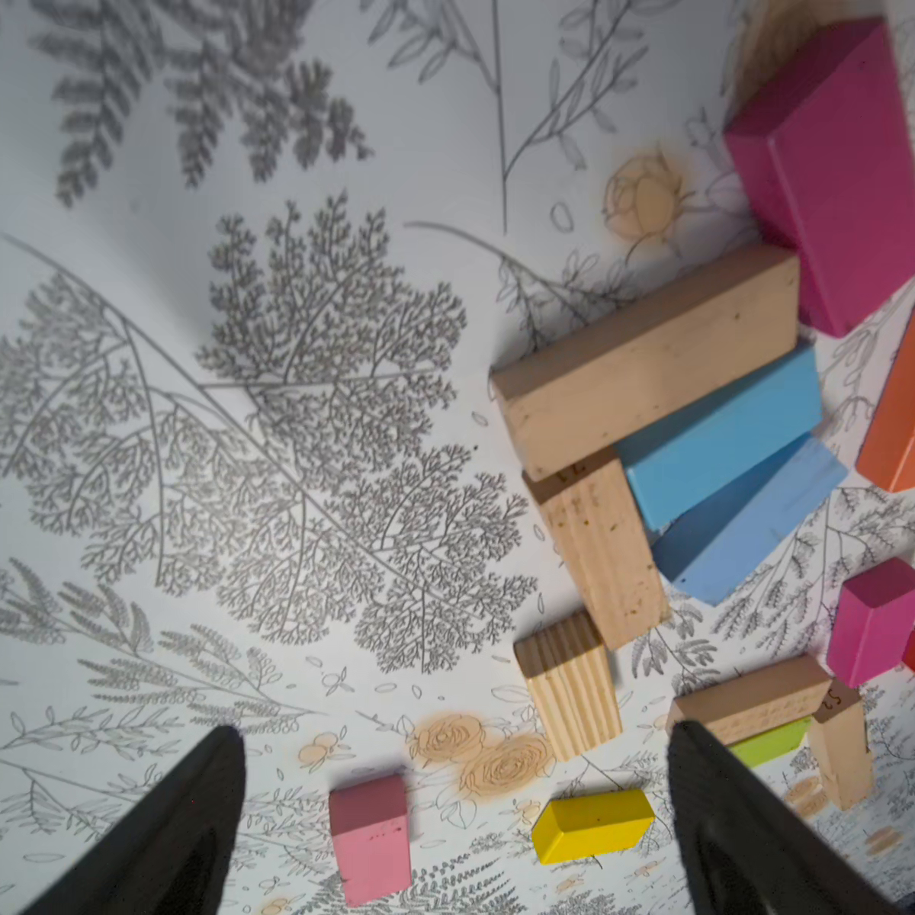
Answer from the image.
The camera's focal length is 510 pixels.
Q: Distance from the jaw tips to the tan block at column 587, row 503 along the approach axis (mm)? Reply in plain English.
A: Approximately 57 mm.
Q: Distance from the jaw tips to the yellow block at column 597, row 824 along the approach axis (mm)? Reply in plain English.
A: Approximately 84 mm.
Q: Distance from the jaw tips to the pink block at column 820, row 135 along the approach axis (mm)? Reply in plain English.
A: Approximately 59 mm.
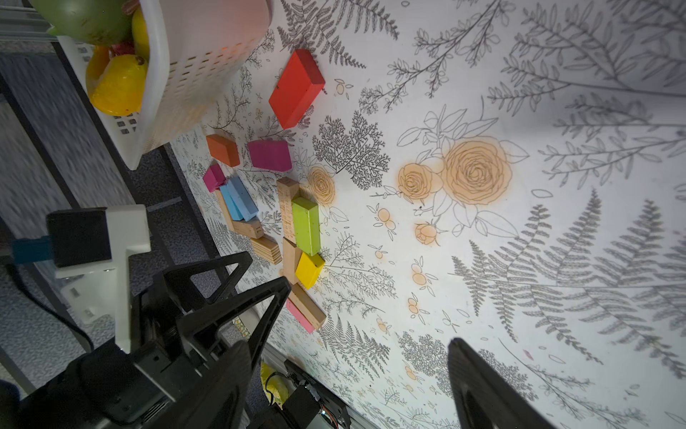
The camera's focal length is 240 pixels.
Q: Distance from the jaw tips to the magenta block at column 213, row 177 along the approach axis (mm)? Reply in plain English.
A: Approximately 324 mm.
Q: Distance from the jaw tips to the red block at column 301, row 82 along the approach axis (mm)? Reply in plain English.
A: Approximately 157 mm.
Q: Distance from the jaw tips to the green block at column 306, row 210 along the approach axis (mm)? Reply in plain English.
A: Approximately 174 mm.
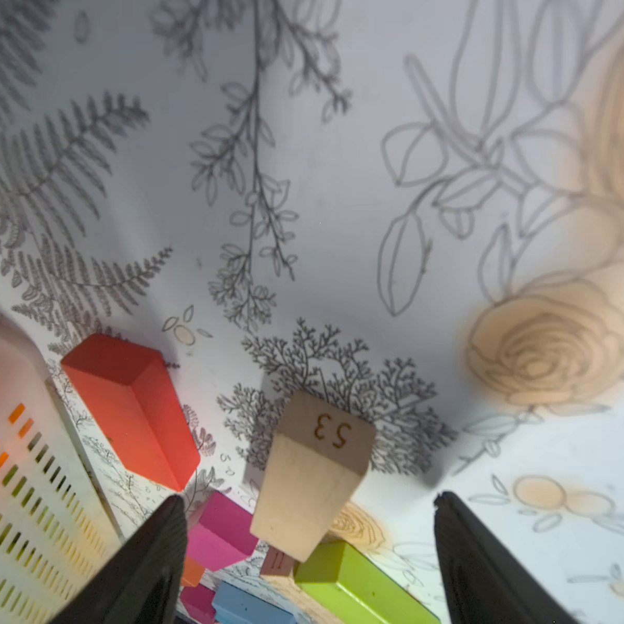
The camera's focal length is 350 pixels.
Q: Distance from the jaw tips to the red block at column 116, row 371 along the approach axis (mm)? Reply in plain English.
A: Approximately 30 mm.
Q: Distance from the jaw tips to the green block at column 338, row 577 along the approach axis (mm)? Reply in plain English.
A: Approximately 18 mm.
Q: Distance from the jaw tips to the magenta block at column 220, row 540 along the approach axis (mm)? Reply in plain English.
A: Approximately 37 mm.
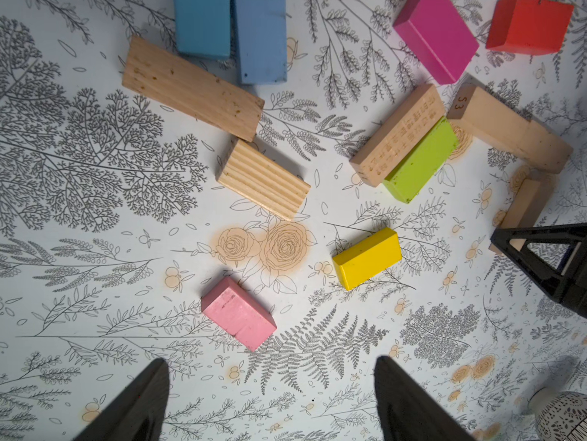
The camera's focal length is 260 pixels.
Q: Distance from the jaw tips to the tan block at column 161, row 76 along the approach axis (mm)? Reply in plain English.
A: Approximately 93 mm.
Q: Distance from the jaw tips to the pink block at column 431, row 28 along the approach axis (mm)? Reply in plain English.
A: Approximately 142 mm.
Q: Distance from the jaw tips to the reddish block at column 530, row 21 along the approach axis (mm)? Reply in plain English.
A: Approximately 167 mm.
